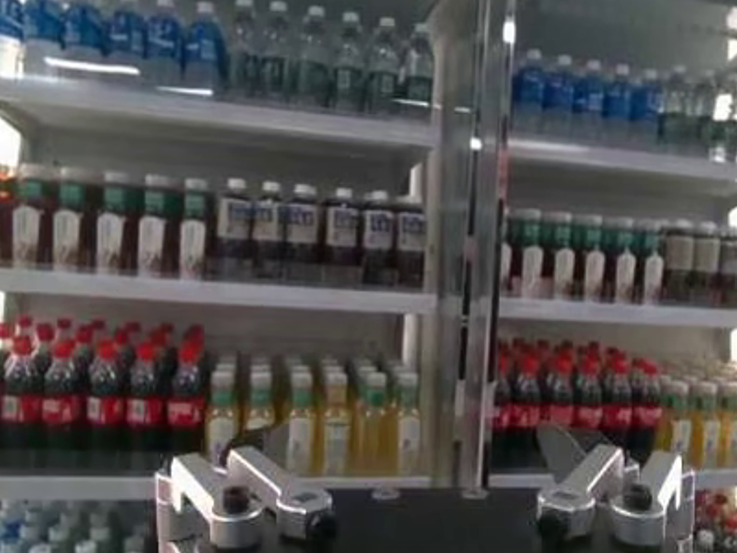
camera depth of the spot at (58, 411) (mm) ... 1054
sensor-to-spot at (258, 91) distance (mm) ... 1212
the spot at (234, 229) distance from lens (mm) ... 1155
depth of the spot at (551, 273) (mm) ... 1287
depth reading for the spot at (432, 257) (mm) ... 1228
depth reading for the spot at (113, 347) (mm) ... 1110
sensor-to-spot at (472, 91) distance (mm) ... 1123
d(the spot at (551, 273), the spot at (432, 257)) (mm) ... 270
